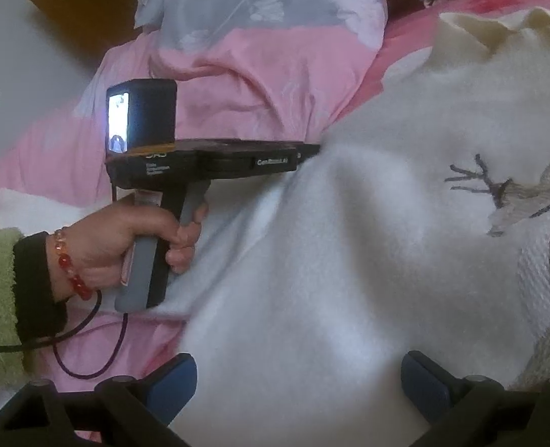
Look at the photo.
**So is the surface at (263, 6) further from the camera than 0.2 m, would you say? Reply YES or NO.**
YES

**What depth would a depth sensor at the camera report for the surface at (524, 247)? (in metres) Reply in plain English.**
I'd say 0.117 m.

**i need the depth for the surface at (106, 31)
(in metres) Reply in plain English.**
That's 1.872 m.

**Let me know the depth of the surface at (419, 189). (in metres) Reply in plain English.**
Estimated at 0.202 m.

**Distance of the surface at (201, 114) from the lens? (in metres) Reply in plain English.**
The depth is 0.434 m.

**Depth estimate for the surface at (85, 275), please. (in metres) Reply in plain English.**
0.290 m, roughly.

